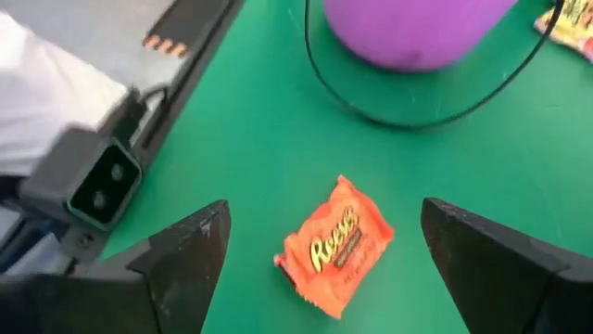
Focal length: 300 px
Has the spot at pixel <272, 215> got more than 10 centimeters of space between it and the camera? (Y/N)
Y
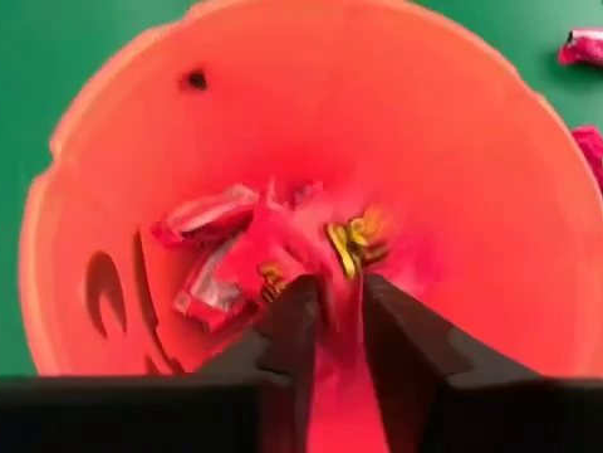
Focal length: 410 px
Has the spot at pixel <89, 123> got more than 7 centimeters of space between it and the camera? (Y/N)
Y
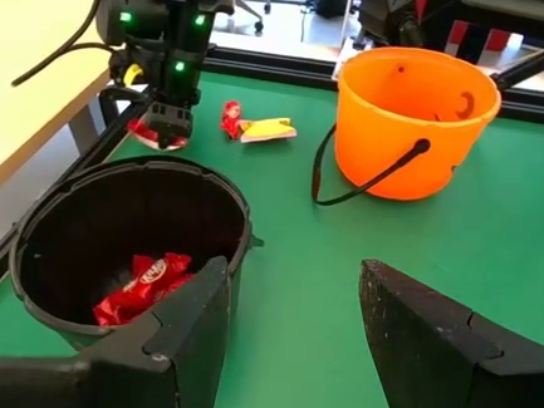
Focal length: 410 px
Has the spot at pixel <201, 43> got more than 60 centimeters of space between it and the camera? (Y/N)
N
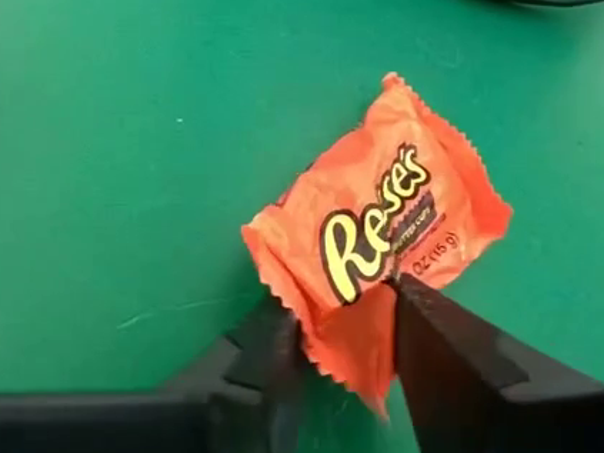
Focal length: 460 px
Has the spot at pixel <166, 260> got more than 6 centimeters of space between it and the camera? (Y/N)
Y
